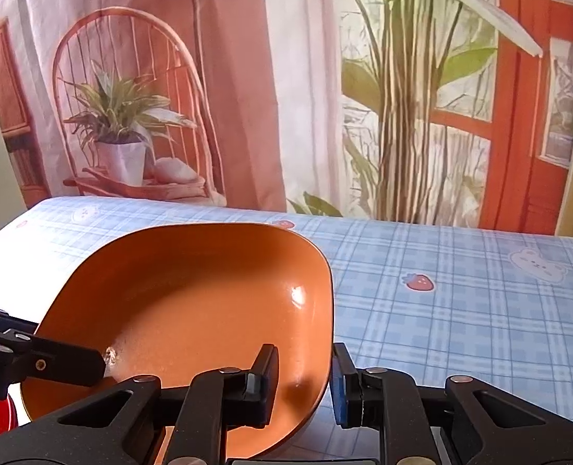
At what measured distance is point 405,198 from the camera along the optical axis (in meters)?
0.516

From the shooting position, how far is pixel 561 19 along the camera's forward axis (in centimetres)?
30.3

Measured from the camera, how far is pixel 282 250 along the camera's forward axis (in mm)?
199

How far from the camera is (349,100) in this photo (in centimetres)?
47.9

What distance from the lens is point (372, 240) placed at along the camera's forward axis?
42.1 cm

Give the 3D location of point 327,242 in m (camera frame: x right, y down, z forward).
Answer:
(0.045, 0.010, 0.426)

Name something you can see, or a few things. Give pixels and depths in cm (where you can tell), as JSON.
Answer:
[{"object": "blue checked cloth", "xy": [504, 314], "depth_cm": 29.5}, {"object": "orange bowl", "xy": [196, 309]}]

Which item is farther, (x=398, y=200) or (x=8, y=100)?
(x=8, y=100)

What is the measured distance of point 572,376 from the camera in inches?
8.79

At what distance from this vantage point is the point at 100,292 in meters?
0.198

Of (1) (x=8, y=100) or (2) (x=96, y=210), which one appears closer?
(2) (x=96, y=210)

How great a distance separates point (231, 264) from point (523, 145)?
0.384m

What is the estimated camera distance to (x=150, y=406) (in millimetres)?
76

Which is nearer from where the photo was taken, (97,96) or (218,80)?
(218,80)

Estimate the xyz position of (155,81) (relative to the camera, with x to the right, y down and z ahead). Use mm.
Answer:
(-212, -248, 575)

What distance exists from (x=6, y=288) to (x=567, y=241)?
71.0cm

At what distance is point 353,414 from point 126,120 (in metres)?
0.677

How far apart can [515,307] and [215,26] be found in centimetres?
50.5
